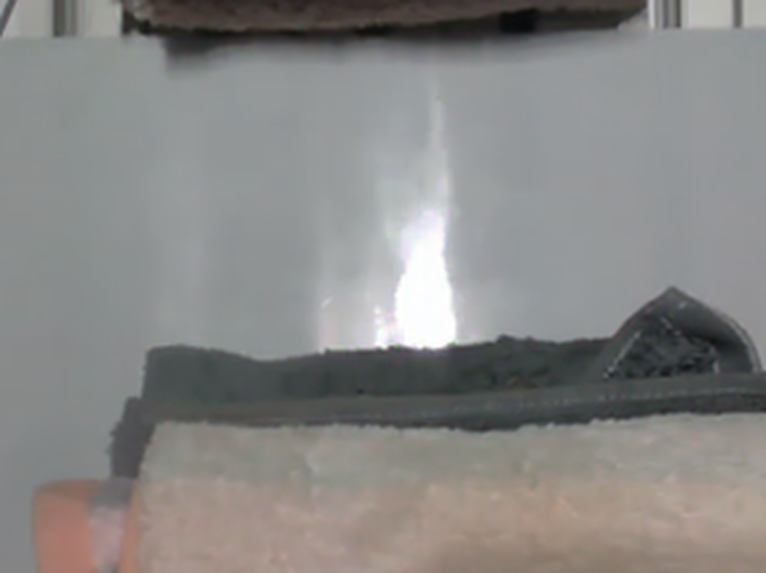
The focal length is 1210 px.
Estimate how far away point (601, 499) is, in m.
0.276
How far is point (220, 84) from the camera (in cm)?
37.2
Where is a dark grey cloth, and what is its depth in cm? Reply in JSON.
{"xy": [676, 362], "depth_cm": 32.2}
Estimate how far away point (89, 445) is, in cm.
36.5
